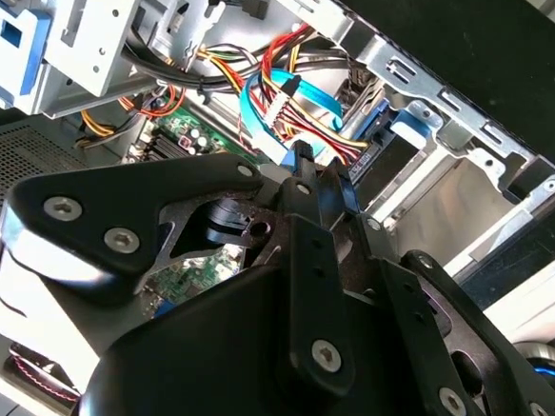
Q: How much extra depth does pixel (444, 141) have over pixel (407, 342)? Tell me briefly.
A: About 93 mm.
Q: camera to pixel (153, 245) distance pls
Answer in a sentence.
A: The depth is 76 mm.
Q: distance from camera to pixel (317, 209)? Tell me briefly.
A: Roughly 116 mm from the viewpoint.
